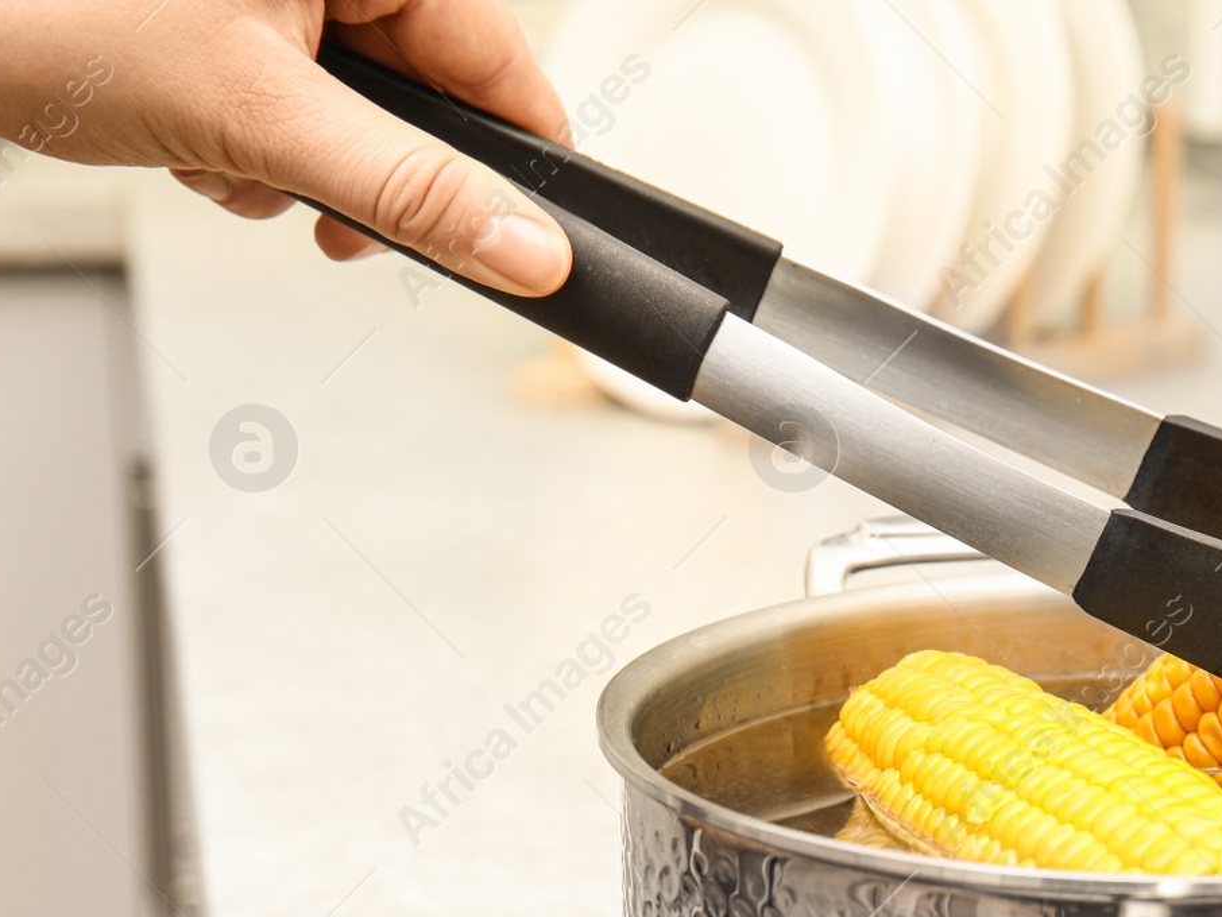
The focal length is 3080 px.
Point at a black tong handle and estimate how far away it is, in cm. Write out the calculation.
Pixel: (579, 184)
Edges: (320, 50), (769, 279)
Size in pixels = sqrt((769 - 320)**2 + (279 - 50)**2) = 504 px
Physical size ~ 10.7 cm
Depth = focal length * physical size / size in pixels = 3080 * 10.7 / 504 = 65.4 cm
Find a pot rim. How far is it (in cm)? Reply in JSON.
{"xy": [1132, 888], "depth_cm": 50.0}
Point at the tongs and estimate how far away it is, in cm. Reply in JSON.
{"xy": [1081, 536], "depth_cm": 58.0}
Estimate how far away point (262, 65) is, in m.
0.644
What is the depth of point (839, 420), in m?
0.578
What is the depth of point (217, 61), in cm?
64.7
